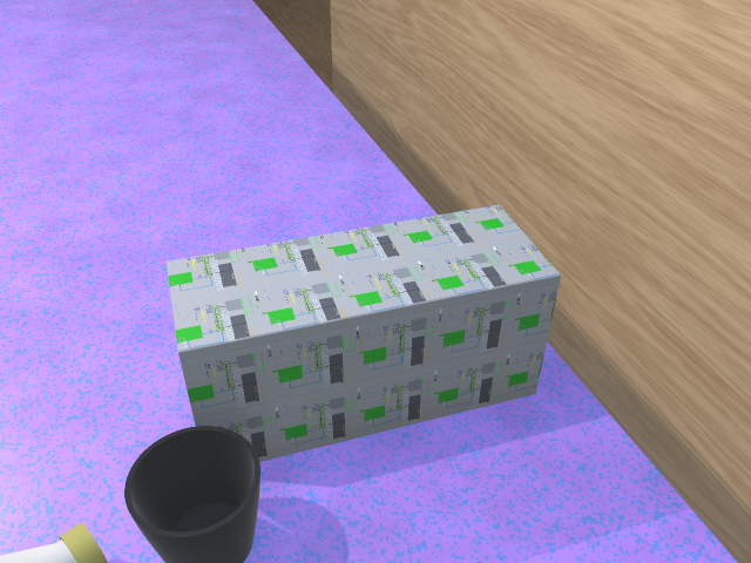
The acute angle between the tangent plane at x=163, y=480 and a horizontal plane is 81°.
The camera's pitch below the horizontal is 38°.
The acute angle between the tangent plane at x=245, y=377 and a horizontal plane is 90°.
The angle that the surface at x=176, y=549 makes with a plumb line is 8°.
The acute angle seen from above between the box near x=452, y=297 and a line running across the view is 18°.
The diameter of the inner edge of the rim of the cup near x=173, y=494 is 0.07 m.
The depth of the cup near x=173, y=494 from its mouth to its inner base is 0.06 m.
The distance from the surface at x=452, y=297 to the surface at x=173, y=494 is 0.21 m.
